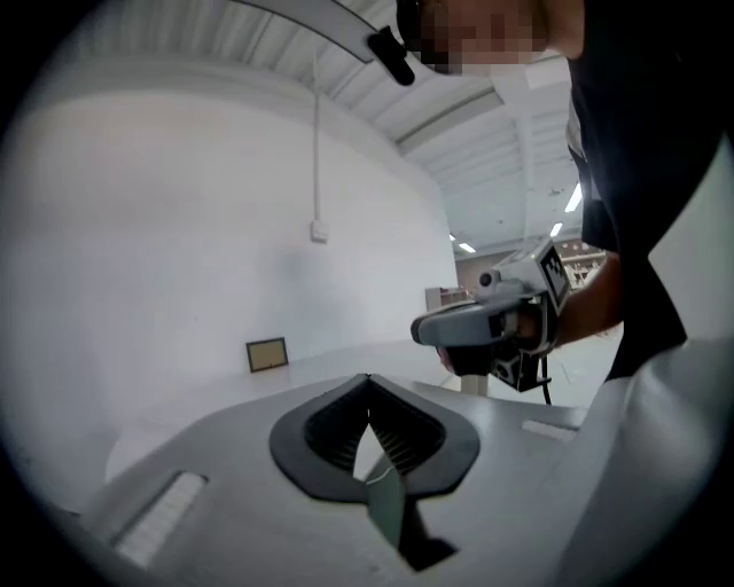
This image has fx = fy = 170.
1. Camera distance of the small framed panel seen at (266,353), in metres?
It's roughly 0.618 m from the lens.
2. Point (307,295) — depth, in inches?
I'd estimate 31.0 in.
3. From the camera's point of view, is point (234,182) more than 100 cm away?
No
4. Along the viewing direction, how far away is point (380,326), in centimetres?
Depth: 108.5 cm.
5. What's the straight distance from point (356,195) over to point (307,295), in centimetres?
Best guess: 74.3 cm.
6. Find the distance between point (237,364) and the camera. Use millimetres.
The depth is 551 mm.
